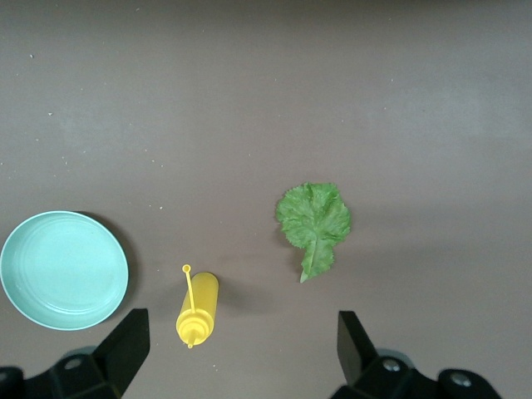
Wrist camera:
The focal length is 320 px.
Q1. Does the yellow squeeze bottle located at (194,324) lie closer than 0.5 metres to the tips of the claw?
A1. Yes.

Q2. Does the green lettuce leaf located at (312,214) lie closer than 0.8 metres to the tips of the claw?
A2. Yes.

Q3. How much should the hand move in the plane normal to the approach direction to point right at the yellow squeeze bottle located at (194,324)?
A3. Left: 0.077 metres, then down: 0.119 metres.

